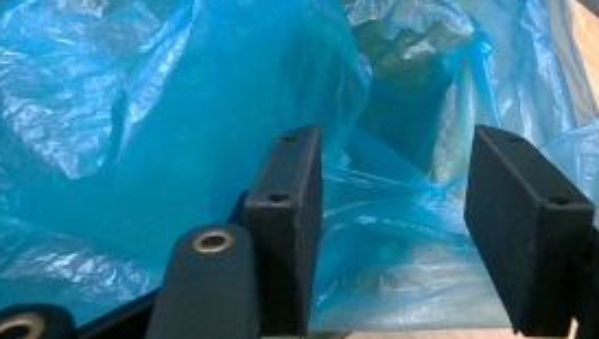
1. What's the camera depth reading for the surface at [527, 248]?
Looks like 7.2 cm.
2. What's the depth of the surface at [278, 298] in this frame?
Approximately 7.7 cm.
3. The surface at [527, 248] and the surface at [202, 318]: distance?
approx 5.0 cm
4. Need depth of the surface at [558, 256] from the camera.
Roughly 7.0 cm.
